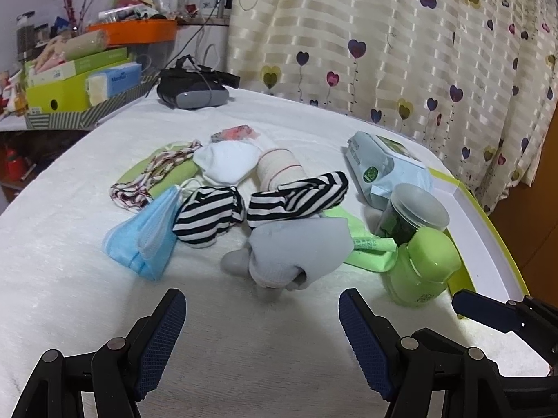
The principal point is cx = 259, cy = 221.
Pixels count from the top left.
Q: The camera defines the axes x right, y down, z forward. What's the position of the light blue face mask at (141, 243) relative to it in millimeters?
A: (-83, 13, 163)
